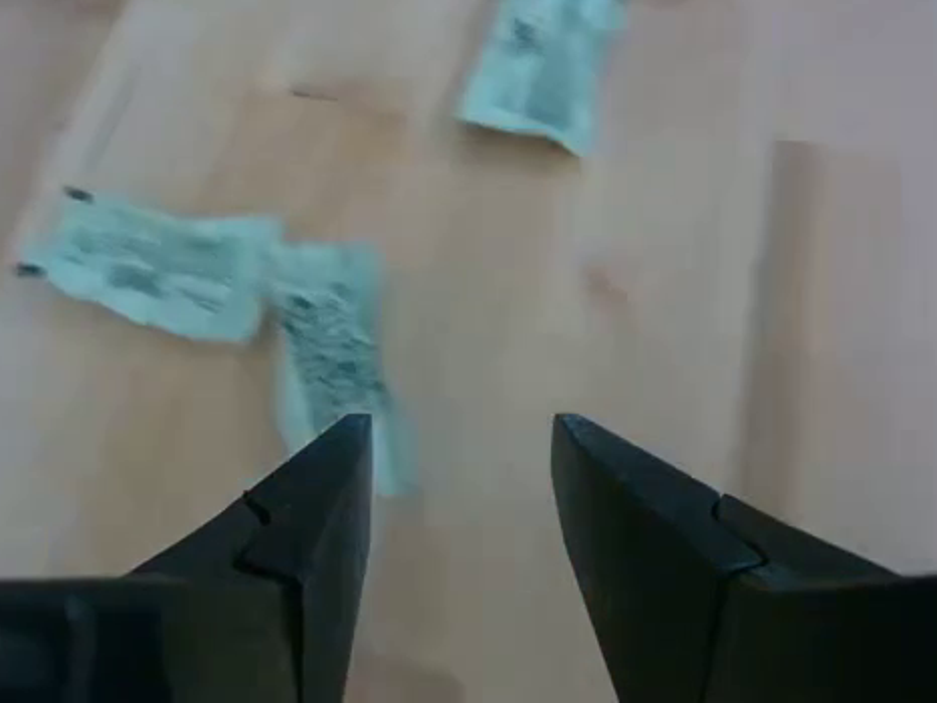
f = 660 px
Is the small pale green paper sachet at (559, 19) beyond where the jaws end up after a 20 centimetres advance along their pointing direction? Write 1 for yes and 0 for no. 0
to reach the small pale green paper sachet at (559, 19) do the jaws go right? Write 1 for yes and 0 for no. 1
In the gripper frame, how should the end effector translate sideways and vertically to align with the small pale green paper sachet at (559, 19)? 2.7 centimetres right, 7.4 centimetres up
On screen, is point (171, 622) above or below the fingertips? below
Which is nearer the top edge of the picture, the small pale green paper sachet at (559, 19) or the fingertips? the small pale green paper sachet at (559, 19)
